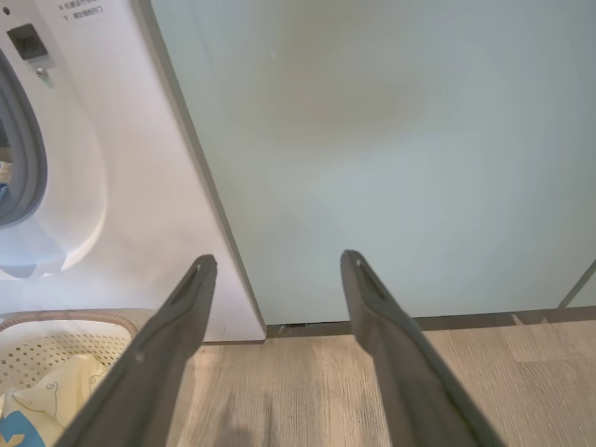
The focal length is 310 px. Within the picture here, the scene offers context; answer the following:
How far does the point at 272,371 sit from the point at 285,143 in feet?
1.304

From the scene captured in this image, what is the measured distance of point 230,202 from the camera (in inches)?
11.71

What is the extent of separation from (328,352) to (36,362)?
0.510m

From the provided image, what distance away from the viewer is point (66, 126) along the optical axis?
10.24 inches

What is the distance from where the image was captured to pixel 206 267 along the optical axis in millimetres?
93

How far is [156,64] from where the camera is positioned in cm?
21.1

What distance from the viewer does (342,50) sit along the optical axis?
0.208 meters

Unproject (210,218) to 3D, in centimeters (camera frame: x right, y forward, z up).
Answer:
(-9.2, 31.4, 0.5)

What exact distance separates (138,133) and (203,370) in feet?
1.388

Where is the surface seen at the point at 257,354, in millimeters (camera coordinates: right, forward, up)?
(-69, 520, -229)

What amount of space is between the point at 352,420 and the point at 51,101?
20.75 inches

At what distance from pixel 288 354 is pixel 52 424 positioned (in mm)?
358

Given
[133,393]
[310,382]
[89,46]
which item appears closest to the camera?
[133,393]

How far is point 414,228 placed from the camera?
1.072 ft

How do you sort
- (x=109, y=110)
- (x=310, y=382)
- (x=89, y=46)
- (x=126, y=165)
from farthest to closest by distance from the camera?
(x=310, y=382), (x=126, y=165), (x=109, y=110), (x=89, y=46)

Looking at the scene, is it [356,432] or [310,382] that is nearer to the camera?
[356,432]

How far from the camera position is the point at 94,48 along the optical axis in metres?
0.200

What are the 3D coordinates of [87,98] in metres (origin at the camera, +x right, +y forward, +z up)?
(-0.165, 0.224, 0.099)

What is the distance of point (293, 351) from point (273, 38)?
18.49 inches

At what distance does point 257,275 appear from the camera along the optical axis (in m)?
0.379

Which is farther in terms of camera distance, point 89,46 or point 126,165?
point 126,165

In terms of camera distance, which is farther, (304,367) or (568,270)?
(304,367)

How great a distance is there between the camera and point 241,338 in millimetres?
504
